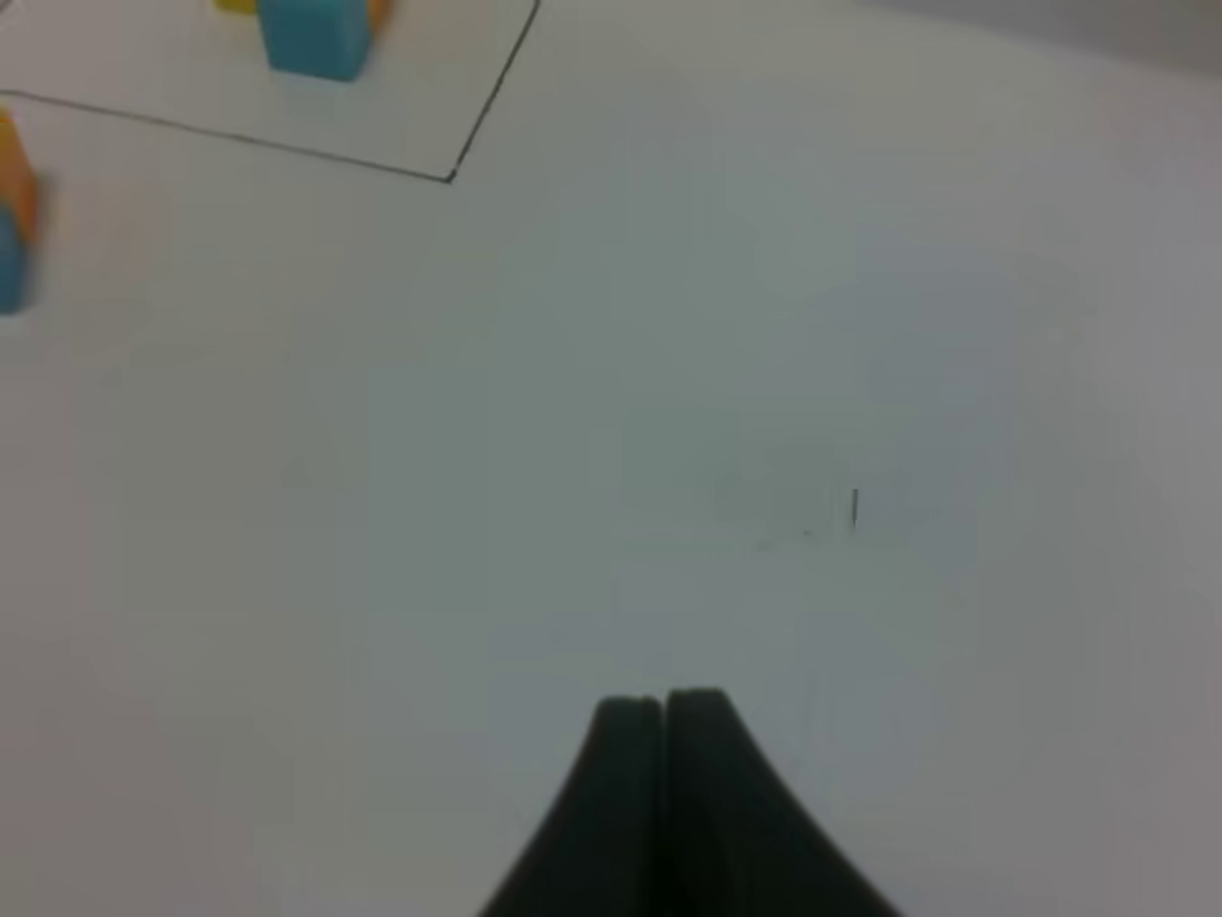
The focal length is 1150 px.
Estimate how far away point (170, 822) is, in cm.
34.3
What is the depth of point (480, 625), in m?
0.390
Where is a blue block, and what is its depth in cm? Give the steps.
Pixel: (312, 37)
Opposite edges: (264, 41), (369, 41)
Apparent size = 369 − 264 = 105 px
Actual size ≈ 4.9 cm
Depth = focal length × actual size ÷ apparent size = 1150 × 4.9 ÷ 105 = 53.7 cm
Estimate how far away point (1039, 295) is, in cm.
50.9
